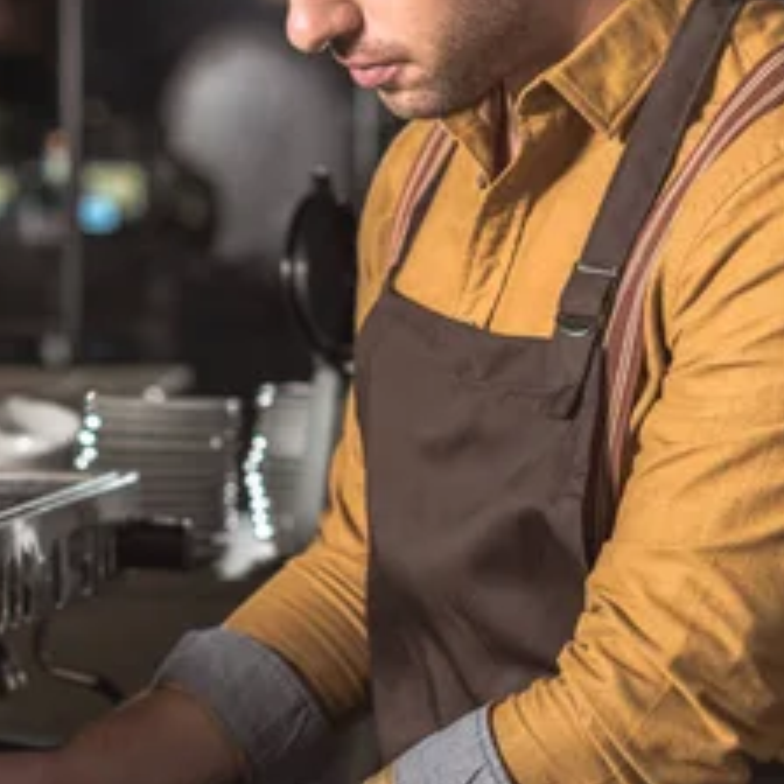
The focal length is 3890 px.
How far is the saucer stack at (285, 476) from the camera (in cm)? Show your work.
Edges: (309, 382), (278, 552)
Physical size ~ 15.1 cm
Size in pixels = sqrt((309 - 278)**2 + (552 - 382)**2) = 173 px
Distance = focal length * physical size / size in pixels = 3890 * 15.1 / 173 = 339.5 cm
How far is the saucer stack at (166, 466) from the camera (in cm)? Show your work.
Edges: (76, 463), (236, 463)
Physical size ~ 14.2 cm
Size in pixels = 236 - 76 = 160 px
Distance = focal length * physical size / size in pixels = 3890 * 14.2 / 160 = 345.2 cm
